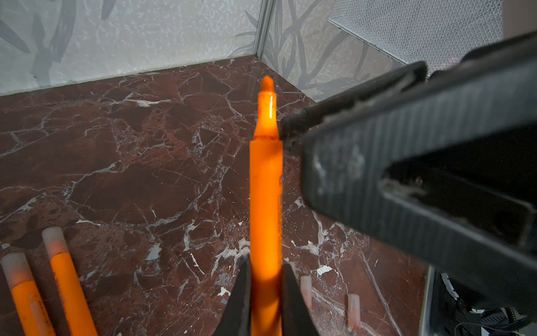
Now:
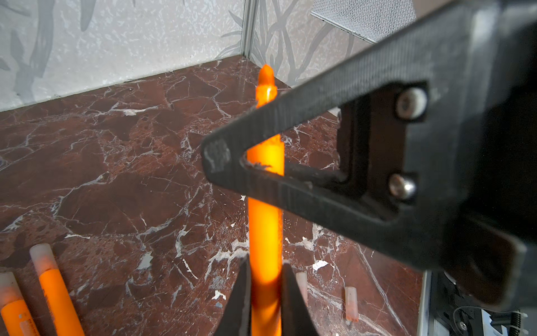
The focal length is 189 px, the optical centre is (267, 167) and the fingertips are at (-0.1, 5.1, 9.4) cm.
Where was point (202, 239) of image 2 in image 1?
[210, 235]
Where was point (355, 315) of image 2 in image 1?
[358, 322]
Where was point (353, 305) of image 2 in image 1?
[356, 313]
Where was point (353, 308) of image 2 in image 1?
[355, 315]
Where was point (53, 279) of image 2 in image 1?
[63, 263]
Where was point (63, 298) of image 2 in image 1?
[73, 282]
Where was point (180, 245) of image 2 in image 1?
[189, 239]
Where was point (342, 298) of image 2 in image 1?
[345, 305]
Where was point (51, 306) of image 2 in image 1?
[61, 289]
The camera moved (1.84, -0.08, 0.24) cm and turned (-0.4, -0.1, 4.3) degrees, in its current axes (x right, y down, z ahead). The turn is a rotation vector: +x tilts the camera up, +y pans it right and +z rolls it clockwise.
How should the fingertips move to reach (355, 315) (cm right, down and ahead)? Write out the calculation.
In image 1: (358, 322)
Lens distortion: small, but non-square pixels can throw off triangulation
Depth by eye ≈ 25.3 cm
Right of the camera ≈ 11.9 cm
Down from the camera ≈ 18.6 cm
Offset = (right, down, depth) - fingertips = (11.9, 18.6, 25.3) - (-0.1, 5.1, 9.4) = (12.0, 13.5, 15.9) cm
Would the fingertips close on that exact spot? no
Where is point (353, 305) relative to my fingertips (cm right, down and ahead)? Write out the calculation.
In image 1: (356, 313)
Lens distortion: small, but non-square pixels can throw off triangulation
Depth by eye ≈ 25.8 cm
Right of the camera ≈ 11.8 cm
Down from the camera ≈ 17.8 cm
Offset = (right, down, depth) - fingertips = (11.8, 17.8, 25.8) - (-0.1, 5.1, 9.4) = (11.9, 12.7, 16.4) cm
Would the fingertips close on that exact spot? no
